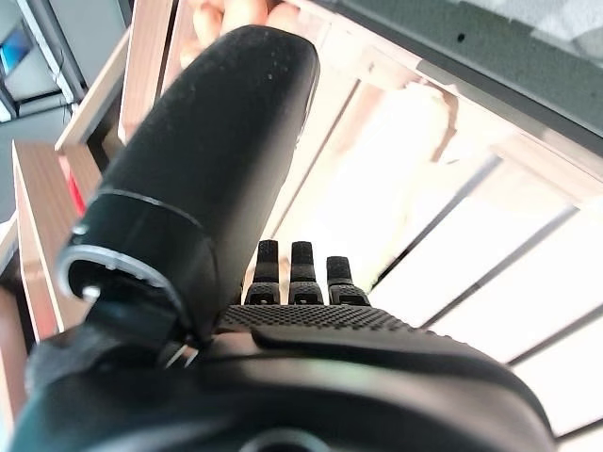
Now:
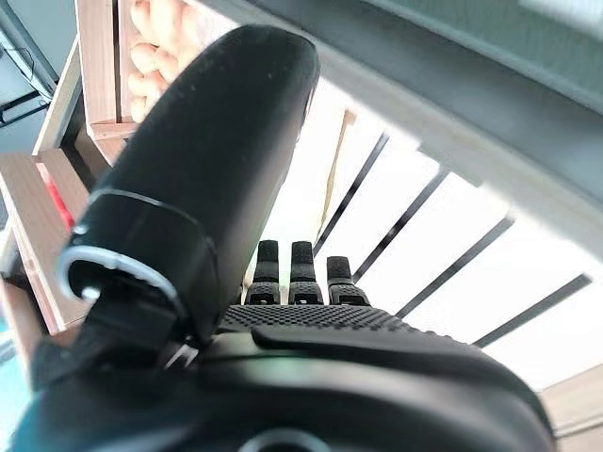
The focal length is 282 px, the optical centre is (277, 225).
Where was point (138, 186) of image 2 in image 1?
on the gripper
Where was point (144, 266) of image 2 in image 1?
on the gripper
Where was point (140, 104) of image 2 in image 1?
hidden
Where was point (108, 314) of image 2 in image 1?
on the gripper
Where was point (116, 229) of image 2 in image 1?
on the gripper
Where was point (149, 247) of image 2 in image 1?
on the gripper
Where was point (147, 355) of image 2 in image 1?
on the gripper
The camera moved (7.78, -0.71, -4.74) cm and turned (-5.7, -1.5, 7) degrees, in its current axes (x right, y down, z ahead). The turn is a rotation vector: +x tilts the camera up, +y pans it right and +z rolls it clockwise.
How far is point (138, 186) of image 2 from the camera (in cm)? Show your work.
Match in image 1: it moves with the camera, so can't triangulate
Depth by eye ≈ 5.3 cm
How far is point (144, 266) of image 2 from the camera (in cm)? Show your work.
Match in image 1: it moves with the camera, so can't triangulate
Depth by eye ≈ 4.8 cm
